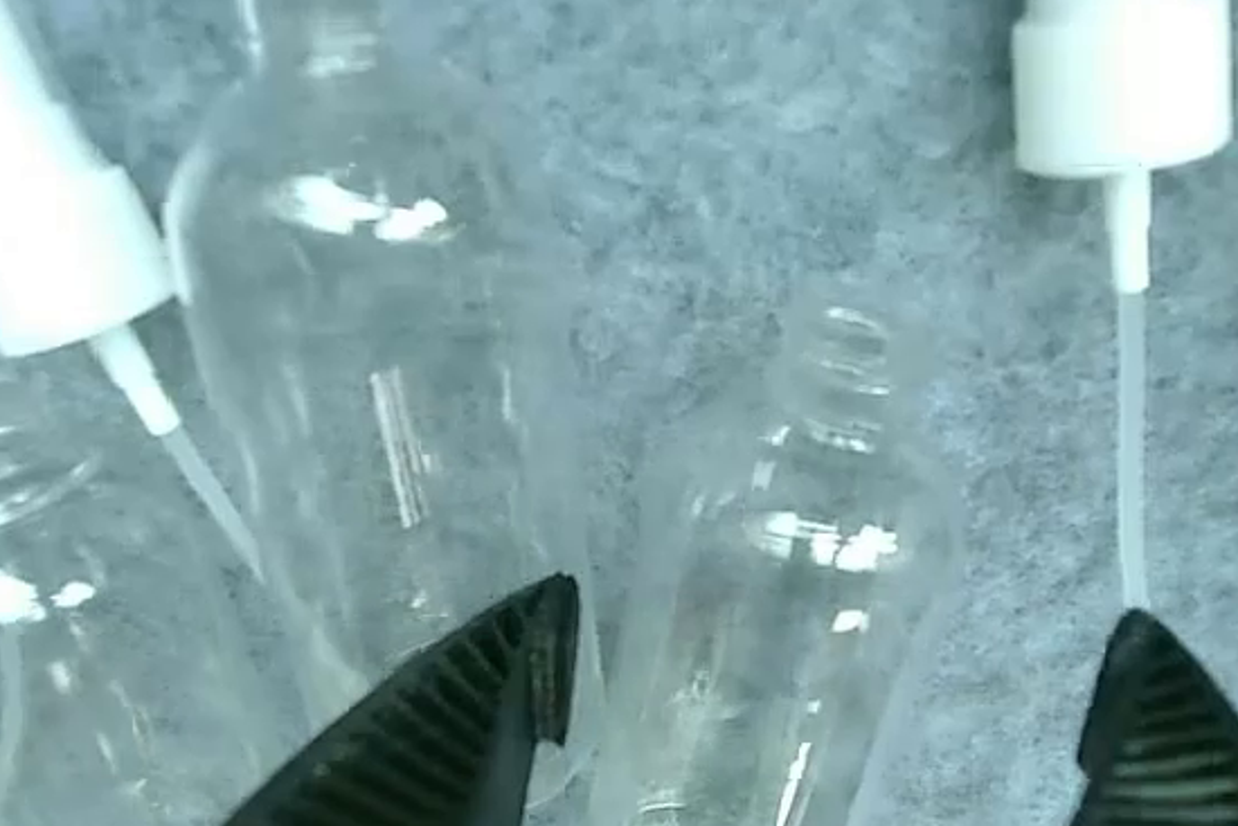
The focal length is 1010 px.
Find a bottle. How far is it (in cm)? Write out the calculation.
Pixel: (800, 525)
Edges: (634, 601), (926, 655)
Apparent size = √((926 − 634)² + (655 − 601)²) = 297 px
Actual size ≈ 4.8 cm
Depth = focal length × actual size / apparent size = 1010 × 4.8 / 297 = 16.3 cm
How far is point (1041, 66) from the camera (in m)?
0.112
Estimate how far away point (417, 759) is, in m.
0.093
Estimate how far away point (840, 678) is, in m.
0.168
